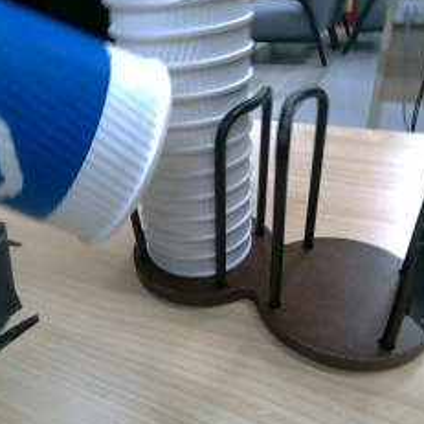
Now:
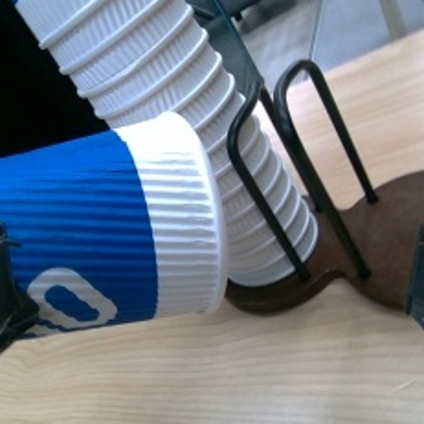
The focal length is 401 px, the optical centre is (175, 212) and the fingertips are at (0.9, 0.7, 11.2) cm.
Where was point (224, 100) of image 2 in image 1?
[233, 85]
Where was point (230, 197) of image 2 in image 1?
[194, 177]
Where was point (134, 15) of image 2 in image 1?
out of view
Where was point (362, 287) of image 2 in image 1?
[266, 315]
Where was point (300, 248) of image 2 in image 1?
[229, 257]
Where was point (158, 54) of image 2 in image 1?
[198, 4]
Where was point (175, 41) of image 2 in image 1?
[218, 2]
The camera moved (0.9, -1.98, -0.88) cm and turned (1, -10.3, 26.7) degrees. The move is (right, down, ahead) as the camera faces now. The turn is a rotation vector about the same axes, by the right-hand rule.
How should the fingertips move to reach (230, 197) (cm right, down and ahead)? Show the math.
In image 1: (194, 177)
Lens distortion: small
Without the rotation = (194, 177) rotated by (-1, 10.3, -26.7) degrees = (248, 162)
Disparity in y = 162 - 197 = -35 px
Pixels from centre = 162 - 212 = -50 px
Depth = (focal length * move down - pixels from centre * move ahead) / disparity = (401 * (-1.98) - (-50) * (-0.88)) / (-35) = (-793.98 - 44) / (-35) = -837.98 / (-35) = 23.9 cm
Right of the camera = (x - centre x) * depth / focal length = (230 - 175) * 23.9 / 401 = 3.3 cm
Down from the camera = (y - centre y) * depth / focal length = (197 - 212) * 23.9 / 401 = -0.9 cm
From the fingertips = (right, down, depth) - fingertips = (3.3, -0.9, 23.9) - (0.9, 0.7, 11.2) = (2.4, -1.6, 12.7) cm
Between the fingers? no
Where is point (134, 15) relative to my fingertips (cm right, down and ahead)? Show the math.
In image 1: out of view, so can't triangulate
Estimated depth ~ 18.4 cm
Right of the camera = (x - centre x) * depth / focal length = (134 - 175) * 18.4 / 401 = -1.9 cm
Down from the camera = (y - centre y) * depth / focal length = (15 - 212) * 18.4 / 401 = -9.0 cm
From the fingertips = (right, down, depth) - fingertips = (-1.9, -9.0, 18.4) - (0.9, 0.7, 11.2) = (-2.8, -9.7, 7.2) cm
Between the fingers? no
